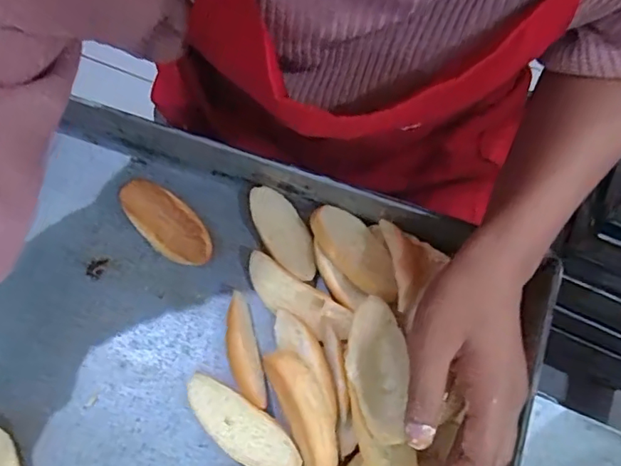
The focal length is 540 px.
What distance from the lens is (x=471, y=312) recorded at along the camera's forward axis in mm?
310

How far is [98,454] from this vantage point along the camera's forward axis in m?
0.389

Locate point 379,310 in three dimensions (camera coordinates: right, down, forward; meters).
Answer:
(0.050, 0.056, 0.389)

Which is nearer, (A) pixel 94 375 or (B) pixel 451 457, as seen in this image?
(B) pixel 451 457

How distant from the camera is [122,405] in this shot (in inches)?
15.87

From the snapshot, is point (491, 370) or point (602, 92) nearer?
point (491, 370)

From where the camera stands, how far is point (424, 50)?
0.314 meters

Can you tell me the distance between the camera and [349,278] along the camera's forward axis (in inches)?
16.46

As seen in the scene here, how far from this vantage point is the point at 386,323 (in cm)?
38.7

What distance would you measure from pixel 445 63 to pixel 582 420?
0.950 ft

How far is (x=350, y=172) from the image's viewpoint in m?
0.485

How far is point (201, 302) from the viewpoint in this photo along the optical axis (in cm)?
43.4

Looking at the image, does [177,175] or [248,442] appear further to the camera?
[177,175]

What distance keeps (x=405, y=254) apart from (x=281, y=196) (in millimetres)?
122

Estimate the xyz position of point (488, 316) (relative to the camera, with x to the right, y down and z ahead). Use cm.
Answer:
(10.1, 4.7, 31.1)

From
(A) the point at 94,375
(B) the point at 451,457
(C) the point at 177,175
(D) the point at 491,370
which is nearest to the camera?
(D) the point at 491,370

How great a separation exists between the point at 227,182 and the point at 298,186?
0.067m

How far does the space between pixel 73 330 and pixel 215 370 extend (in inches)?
4.72

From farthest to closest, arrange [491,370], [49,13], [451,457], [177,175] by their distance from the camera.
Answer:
[177,175] → [451,457] → [491,370] → [49,13]

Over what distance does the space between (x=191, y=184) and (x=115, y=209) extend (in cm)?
7.0

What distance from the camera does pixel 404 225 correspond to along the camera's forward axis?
0.432 meters

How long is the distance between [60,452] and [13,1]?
1.022ft

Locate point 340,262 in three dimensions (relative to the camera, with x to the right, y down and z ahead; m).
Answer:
(0.023, 0.023, 0.418)
